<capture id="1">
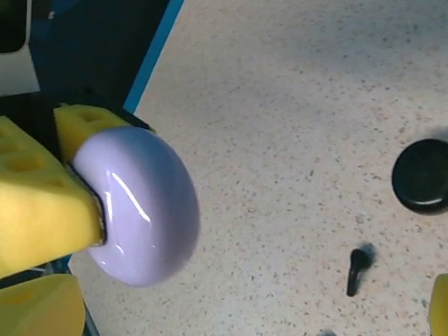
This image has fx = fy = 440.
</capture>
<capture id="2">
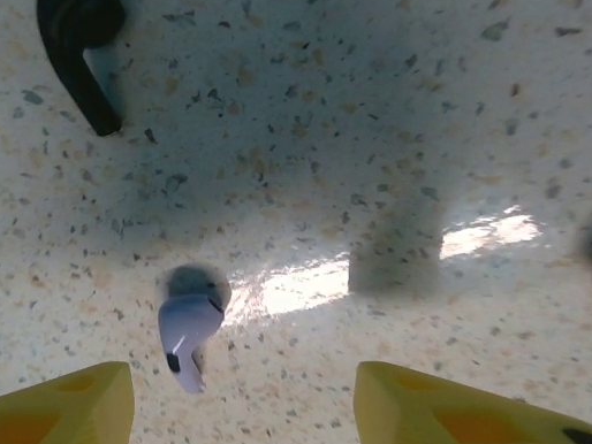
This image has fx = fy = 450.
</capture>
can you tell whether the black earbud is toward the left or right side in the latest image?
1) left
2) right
1
